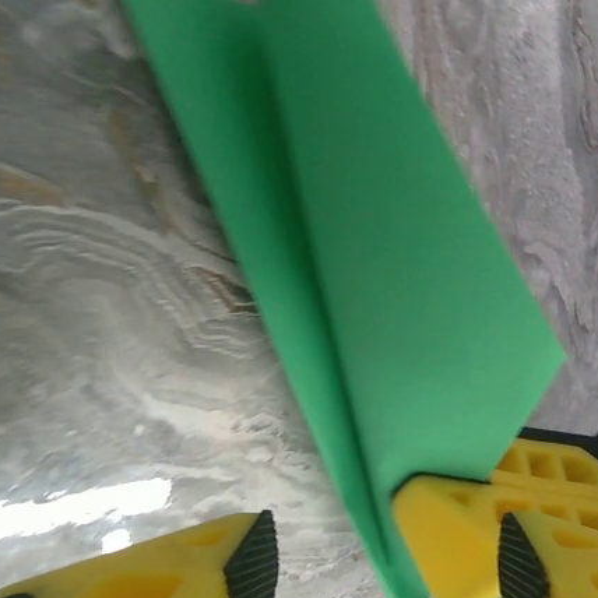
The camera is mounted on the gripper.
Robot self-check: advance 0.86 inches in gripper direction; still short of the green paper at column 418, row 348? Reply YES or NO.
YES
